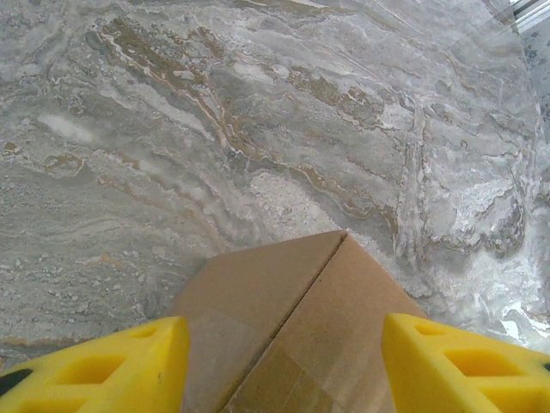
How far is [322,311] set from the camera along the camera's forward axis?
0.11 meters

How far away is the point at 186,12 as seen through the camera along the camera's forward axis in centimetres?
28.4

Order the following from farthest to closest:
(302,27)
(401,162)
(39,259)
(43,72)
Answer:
(401,162)
(302,27)
(43,72)
(39,259)

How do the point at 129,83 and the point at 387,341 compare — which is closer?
the point at 387,341

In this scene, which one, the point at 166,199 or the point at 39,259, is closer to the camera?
the point at 39,259

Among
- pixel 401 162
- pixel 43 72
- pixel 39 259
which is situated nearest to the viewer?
pixel 39 259

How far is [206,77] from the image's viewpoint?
28.1cm

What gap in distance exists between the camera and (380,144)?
36.2 centimetres

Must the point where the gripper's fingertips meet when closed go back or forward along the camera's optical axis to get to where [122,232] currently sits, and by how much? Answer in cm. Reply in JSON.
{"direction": "forward", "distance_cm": 13.7}

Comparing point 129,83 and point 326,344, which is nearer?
point 326,344

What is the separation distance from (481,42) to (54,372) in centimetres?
62.8

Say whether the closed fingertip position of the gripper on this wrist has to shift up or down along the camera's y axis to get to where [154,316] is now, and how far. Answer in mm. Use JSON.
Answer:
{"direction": "down", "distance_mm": 39}

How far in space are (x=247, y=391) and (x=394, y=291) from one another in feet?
0.20

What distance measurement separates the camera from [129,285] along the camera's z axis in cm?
22.6

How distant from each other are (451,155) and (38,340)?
0.44 meters

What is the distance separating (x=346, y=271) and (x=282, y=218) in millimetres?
172

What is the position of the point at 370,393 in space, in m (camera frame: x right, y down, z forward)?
(0.029, 0.059, 0.106)

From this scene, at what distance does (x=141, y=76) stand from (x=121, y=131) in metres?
0.05

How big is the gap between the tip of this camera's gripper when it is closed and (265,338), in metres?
0.01

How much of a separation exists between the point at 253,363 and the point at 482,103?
51.3 cm

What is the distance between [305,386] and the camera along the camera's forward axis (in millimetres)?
102

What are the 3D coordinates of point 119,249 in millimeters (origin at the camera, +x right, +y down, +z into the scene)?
(-108, 29, 227)

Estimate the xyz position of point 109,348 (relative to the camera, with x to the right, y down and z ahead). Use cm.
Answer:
(-3.6, 3.0, 7.2)

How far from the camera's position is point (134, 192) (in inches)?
9.37

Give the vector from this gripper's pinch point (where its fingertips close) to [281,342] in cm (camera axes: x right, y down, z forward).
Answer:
(-0.1, 0.6, 1.1)

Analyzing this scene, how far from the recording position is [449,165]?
411mm

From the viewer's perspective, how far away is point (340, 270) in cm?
11.9
